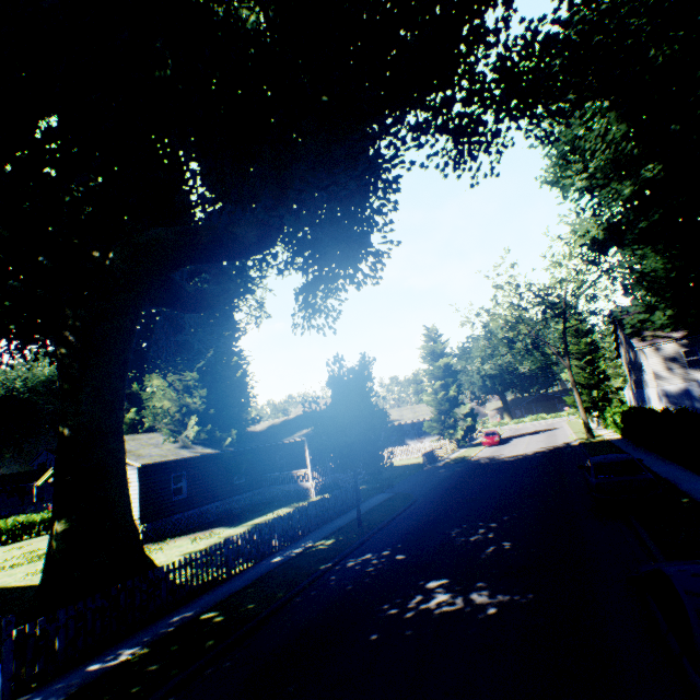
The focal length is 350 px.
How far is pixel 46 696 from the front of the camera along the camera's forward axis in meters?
7.05

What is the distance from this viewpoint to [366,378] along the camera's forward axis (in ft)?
51.4

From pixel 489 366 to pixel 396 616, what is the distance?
243 feet

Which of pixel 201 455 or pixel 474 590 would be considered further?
pixel 201 455

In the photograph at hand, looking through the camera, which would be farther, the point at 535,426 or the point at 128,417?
the point at 535,426

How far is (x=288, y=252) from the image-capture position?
2023cm

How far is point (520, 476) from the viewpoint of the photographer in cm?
2073

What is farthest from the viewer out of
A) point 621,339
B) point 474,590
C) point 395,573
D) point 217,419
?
point 621,339

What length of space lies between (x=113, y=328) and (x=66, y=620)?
7.93 meters

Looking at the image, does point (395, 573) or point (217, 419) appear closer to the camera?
point (395, 573)

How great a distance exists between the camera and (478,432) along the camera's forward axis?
187 feet

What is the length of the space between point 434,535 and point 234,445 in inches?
707

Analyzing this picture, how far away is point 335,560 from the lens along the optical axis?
11.8 metres

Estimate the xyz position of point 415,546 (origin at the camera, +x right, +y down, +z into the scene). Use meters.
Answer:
(2.26, 6.82, 12.16)

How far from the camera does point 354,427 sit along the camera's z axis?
51.5 ft

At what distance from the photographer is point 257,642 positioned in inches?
310

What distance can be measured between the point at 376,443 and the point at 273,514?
10789 millimetres

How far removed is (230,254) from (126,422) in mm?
26459

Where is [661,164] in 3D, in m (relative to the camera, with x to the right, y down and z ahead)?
(17.21, -10.25, 19.36)

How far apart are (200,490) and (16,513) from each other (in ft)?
171

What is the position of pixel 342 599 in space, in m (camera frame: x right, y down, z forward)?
(-0.19, 6.54, 9.16)

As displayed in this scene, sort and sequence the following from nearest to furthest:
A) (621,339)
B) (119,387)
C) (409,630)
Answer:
(409,630)
(119,387)
(621,339)

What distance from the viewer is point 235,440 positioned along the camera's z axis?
25.7 metres
